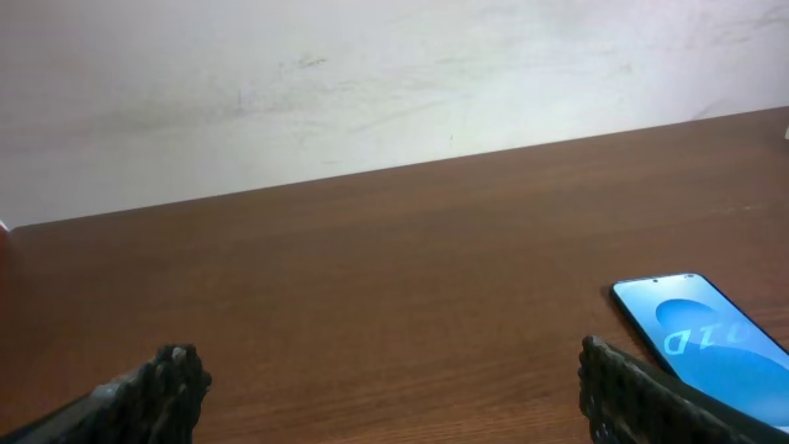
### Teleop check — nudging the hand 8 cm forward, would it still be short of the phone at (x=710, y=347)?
Yes.

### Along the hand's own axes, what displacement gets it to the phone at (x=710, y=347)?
21.7 cm right, 12.4 cm down, 13.6 cm forward.

